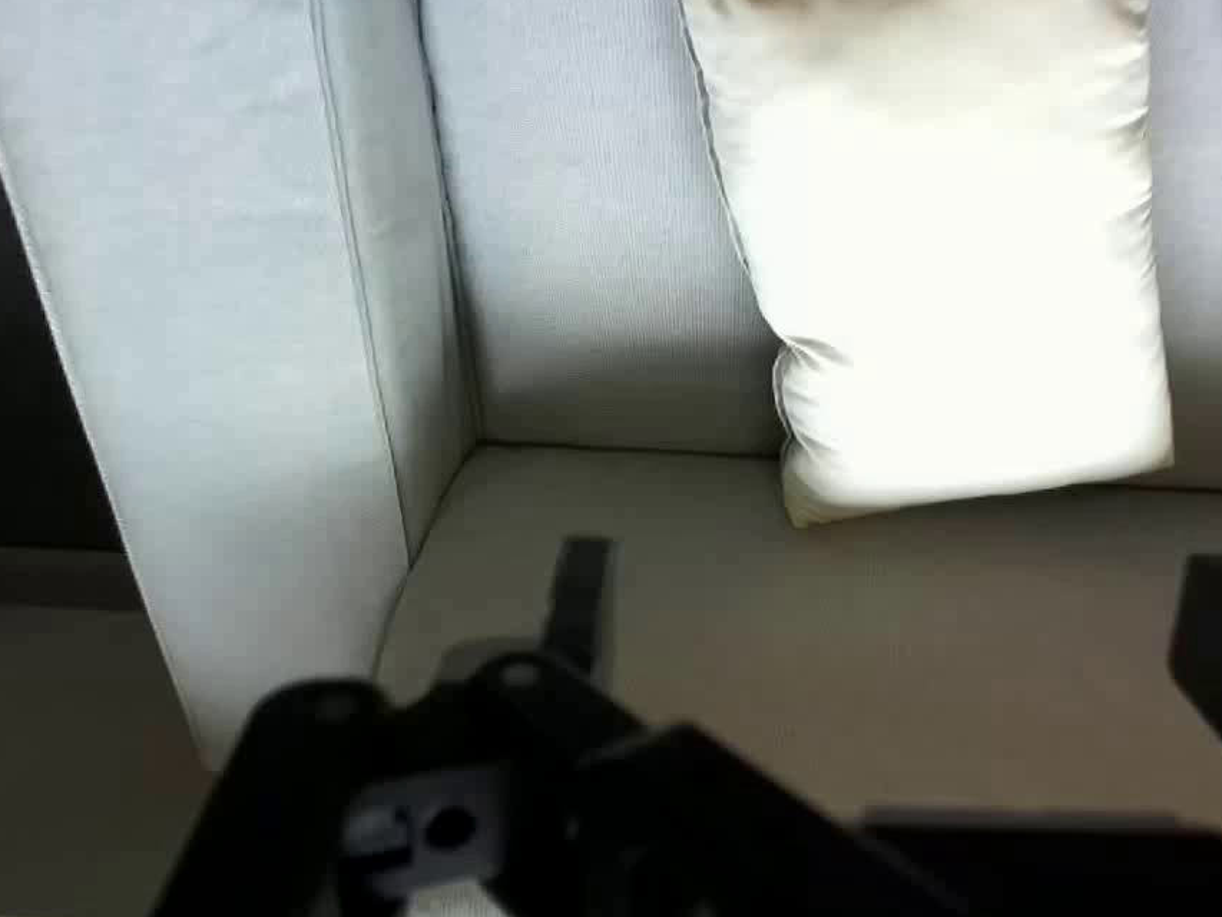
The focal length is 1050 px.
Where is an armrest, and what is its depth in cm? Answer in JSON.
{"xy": [221, 166], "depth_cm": 65.1}
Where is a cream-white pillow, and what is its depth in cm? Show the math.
Location: (921, 92)
Edge pixels: (740, 247), (1149, 228)
Apparent size = √((1149 − 740)² + (247 − 228)²) = 409 px
True size ≈ 24.5 cm
Distance from the camera = focal length × true size ÷ apparent size = 1050 × 24.5 ÷ 409 = 62.9 cm
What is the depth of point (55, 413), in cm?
130.1
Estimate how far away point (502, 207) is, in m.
0.758
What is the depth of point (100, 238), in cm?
68.5
